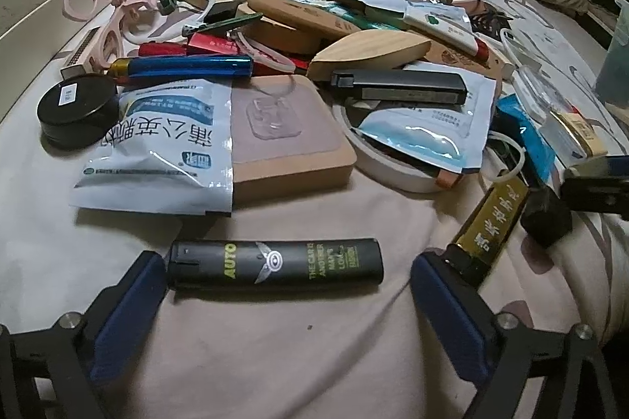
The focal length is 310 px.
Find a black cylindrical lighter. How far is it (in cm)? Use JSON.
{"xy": [321, 263], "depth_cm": 10.5}
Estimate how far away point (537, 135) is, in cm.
16.2
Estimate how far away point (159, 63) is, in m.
0.15
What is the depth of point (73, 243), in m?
0.10
